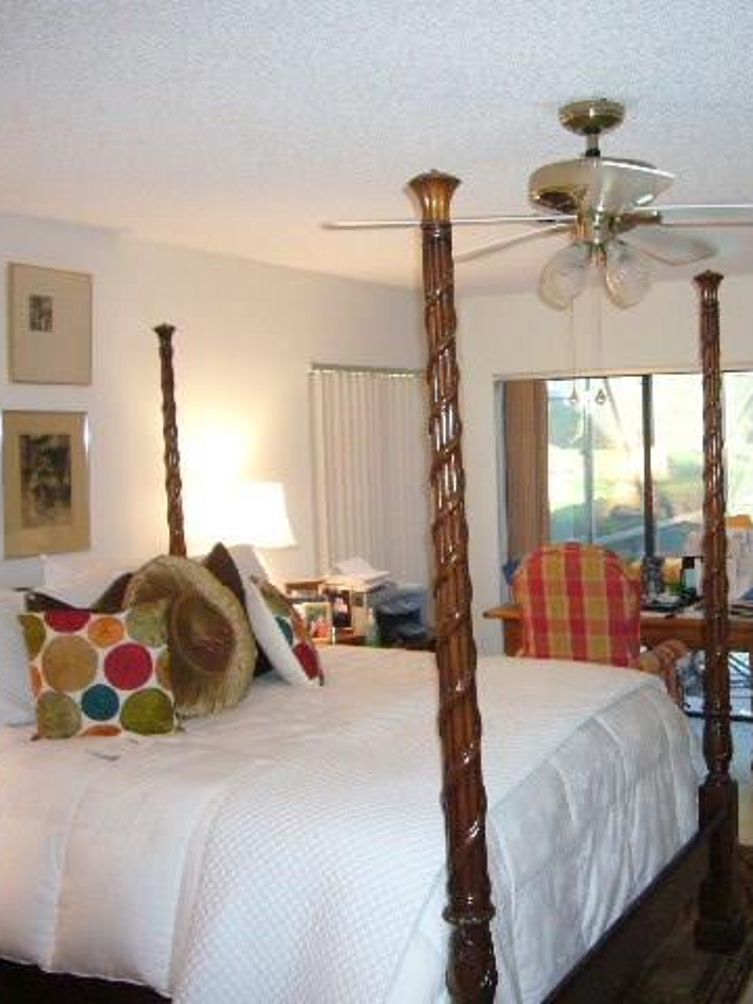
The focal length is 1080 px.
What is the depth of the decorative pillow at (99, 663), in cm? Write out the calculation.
Edges: (28, 671), (167, 671)
Real size ≈ 36.8 cm
Size in pixels = 167 - 28 = 139 px
Distance = focal length · real size / size in pixels = 1080 · 36.8 / 139 = 285.9 cm
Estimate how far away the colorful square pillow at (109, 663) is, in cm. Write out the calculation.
Edges: (28, 671), (167, 671)
Real size ≈ 36.8 cm
Size in pixels = 167 - 28 = 139 px
Distance = focal length · real size / size in pixels = 1080 · 36.8 / 139 = 285.9 cm
